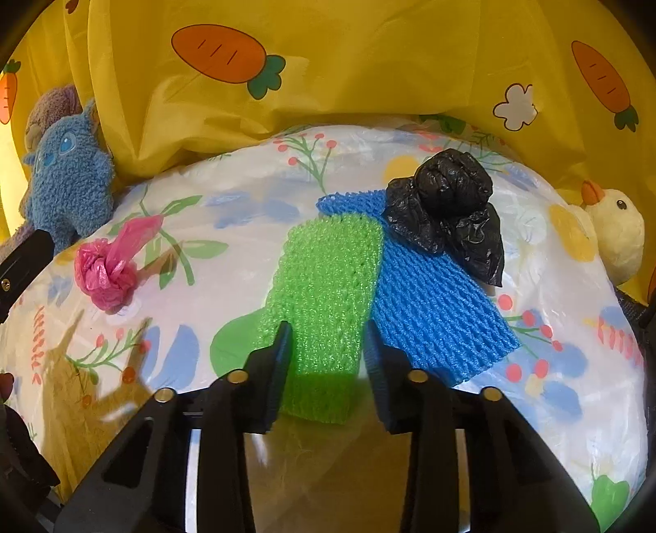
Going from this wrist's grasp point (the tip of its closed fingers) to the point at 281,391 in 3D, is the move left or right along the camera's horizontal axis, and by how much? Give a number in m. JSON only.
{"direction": "left", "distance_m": 0.018}

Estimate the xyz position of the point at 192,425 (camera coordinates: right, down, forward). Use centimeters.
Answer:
(-4.5, 5.3, 6.5)

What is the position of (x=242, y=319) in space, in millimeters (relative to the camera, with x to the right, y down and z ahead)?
(-52, 31, 149)

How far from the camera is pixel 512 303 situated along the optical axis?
13.6 centimetres

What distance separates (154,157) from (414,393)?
13.42 inches

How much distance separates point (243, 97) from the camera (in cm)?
26.3

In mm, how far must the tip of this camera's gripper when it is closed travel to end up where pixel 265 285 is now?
60

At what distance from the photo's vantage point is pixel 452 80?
177 mm

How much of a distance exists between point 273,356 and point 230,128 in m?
0.30

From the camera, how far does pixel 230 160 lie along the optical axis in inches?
10.22

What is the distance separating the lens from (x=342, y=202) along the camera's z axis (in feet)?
0.66

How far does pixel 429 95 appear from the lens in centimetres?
20.6

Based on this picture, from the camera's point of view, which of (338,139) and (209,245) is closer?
(209,245)

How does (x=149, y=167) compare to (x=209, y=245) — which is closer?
(x=209, y=245)

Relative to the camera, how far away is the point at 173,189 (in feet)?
0.82

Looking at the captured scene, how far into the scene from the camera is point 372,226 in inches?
6.34

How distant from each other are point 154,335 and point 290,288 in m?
0.10

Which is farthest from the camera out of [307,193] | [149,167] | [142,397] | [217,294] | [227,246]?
[149,167]

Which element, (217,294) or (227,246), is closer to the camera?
(217,294)

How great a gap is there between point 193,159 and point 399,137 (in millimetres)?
260

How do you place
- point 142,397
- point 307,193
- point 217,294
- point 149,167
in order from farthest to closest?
point 149,167
point 307,193
point 217,294
point 142,397

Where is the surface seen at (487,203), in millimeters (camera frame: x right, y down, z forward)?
(109, -44, 143)

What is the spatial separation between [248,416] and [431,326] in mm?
102

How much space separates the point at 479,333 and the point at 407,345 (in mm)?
42

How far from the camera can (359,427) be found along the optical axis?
0.339 feet

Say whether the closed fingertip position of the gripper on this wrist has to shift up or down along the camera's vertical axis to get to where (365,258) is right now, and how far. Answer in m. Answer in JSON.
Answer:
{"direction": "up", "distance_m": 0.043}

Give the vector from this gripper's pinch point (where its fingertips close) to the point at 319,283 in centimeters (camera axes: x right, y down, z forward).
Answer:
(-0.5, -2.8, 1.3)
